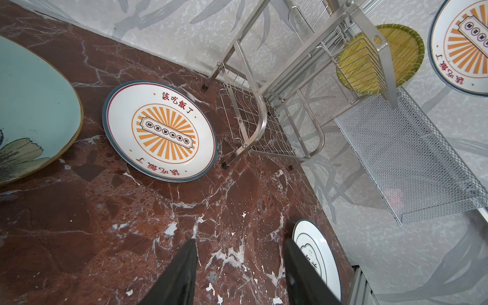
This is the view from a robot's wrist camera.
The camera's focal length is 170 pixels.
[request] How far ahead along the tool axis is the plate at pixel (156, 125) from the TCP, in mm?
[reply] Along the tool axis, the plate at pixel (156, 125) sits beyond the tool tip by 247 mm.
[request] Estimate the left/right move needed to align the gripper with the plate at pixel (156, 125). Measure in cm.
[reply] Lining my fingers up with the plate at pixel (156, 125) takes a sideways move of 15.8 cm to the left.
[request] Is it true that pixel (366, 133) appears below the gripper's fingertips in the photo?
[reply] No.
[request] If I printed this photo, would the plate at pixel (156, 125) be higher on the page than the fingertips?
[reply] Yes.
